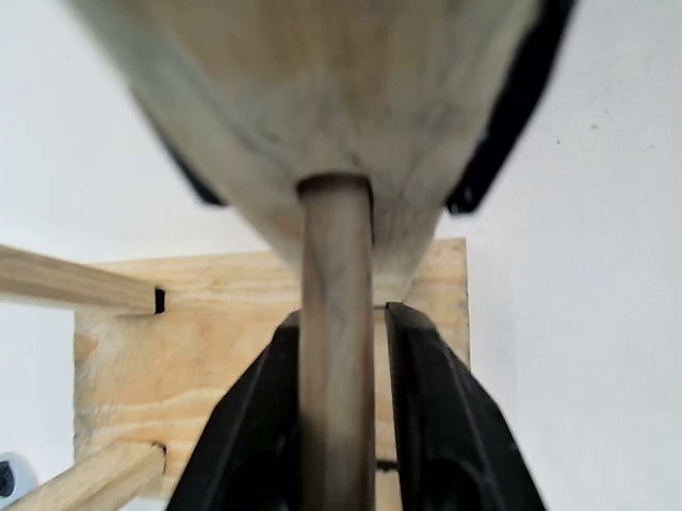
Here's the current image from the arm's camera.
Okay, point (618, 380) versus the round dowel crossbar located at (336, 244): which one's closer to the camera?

the round dowel crossbar located at (336, 244)

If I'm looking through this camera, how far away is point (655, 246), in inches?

~6.4 in

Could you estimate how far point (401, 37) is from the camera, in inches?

~1.5 in

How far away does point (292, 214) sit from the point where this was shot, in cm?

~7.0 cm

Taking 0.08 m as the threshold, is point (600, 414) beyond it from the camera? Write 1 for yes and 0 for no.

1

